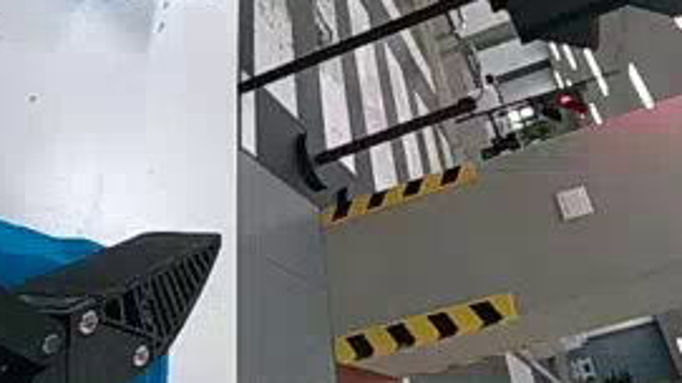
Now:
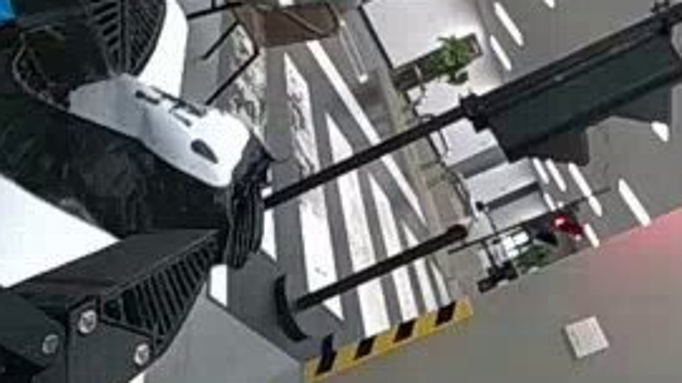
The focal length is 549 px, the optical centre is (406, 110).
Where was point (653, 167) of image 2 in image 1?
[662, 54]
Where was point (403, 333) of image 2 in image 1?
[411, 190]
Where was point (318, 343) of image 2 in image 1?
[334, 194]
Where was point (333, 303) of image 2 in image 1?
[348, 160]
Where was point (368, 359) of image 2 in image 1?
[379, 209]
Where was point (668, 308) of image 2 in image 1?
[651, 184]
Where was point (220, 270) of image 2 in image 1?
[250, 120]
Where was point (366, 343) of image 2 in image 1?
[377, 196]
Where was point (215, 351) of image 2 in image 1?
[247, 194]
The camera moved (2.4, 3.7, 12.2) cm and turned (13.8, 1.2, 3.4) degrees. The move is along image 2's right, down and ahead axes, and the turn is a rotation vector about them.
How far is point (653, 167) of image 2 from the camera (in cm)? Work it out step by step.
Same point in image 1: (662, 54)
Lens distortion: small
Corrected for the turn = (662, 54) rotated by (-13.8, -1.2, -3.4) degrees = (649, 172)
Disparity in y = 172 − 167 = 5 px, too small to triangulate
Depth ≈ 561.1 cm
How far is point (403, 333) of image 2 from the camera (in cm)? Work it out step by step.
Same point in image 1: (411, 190)
Lens distortion: small
Corrected for the turn = (411, 190) rotated by (-13.8, -1.2, -3.4) degrees = (409, 333)
Disparity in x = 409 − 403 = 6 px, too small to triangulate
Depth ≈ 232.5 cm
